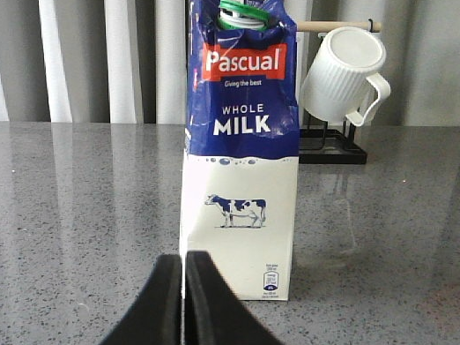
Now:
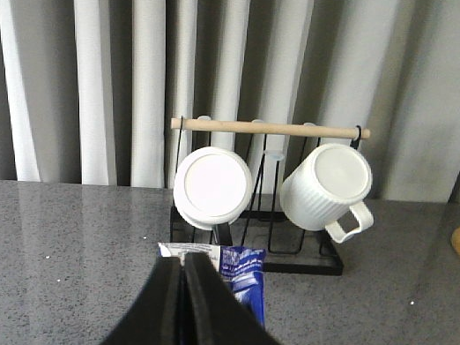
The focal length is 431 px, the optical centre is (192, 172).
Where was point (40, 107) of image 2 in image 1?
[72, 46]
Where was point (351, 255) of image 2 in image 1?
[374, 156]
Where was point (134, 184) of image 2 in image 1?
[160, 122]
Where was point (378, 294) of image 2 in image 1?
[403, 175]
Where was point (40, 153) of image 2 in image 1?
[72, 92]
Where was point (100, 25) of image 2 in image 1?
out of view
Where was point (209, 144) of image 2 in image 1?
hidden
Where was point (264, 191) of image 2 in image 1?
hidden
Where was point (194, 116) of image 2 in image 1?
hidden
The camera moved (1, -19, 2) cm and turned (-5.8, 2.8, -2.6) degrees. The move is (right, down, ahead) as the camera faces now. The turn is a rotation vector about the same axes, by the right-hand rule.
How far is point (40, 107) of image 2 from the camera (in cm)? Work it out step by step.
In image 1: (72, 46)
Lens distortion: small
Without the rotation = (72, 46) rotated by (5.8, -2.8, 2.6) degrees = (51, -11)
Disparity in y = -11 - 107 = -118 px
Pixels from centre = -11 - 172 = -183 px
Depth = (focal length · move down - pixels from centre · move ahead) / disparity = (431 · (-19) - (-183) · 2) / (-118) = (-8189 - (-366)) / (-118) = -7823 / (-118) = 66.3 cm
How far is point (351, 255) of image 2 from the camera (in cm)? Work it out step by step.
In image 1: (374, 156)
Lens distortion: small
Without the rotation = (374, 156) rotated by (5.8, -2.8, 2.6) degrees = (352, 120)
Disparity in y = 120 - 255 = -135 px
Pixels from centre = 120 - 172 = -52 px
Depth = (focal length · move down - pixels from centre · move ahead) / disparity = (431 · (-19) - (-52) · 2) / (-135) = (-8189 - (-104)) / (-135) = -8085 / (-135) = 59.9 cm
